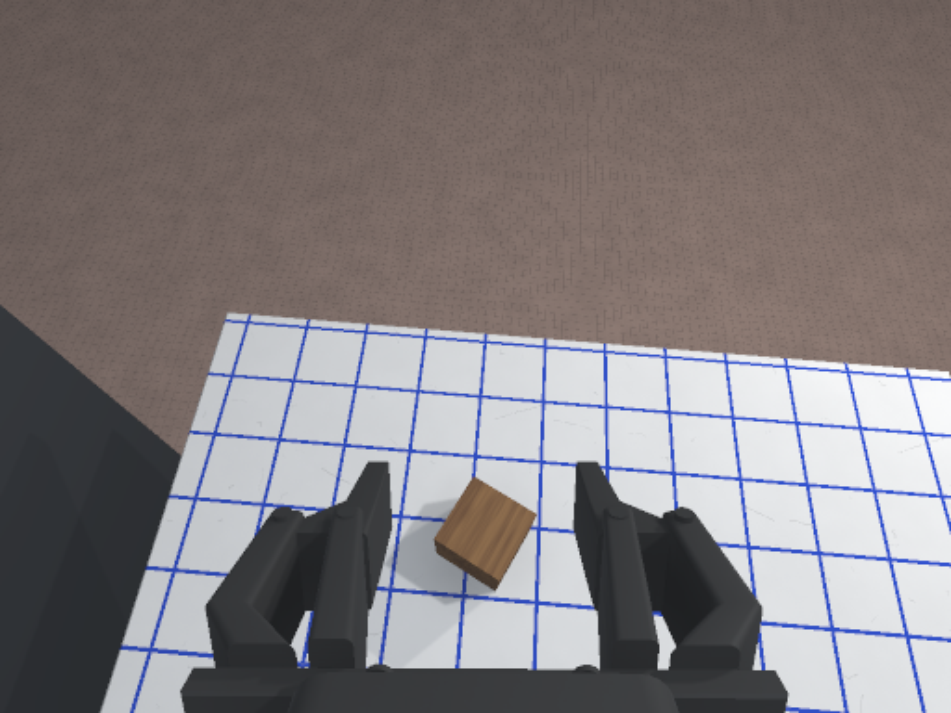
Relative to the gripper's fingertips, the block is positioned 0.2 centimeters right, 16.6 centimeters down and 22.8 centimeters forward.
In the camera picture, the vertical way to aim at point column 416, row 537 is down.
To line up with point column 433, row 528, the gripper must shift left.
